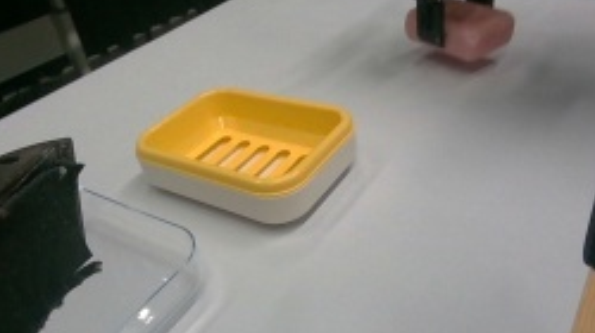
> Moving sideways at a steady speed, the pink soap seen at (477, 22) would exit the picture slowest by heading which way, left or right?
Left
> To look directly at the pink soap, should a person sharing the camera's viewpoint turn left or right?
Right
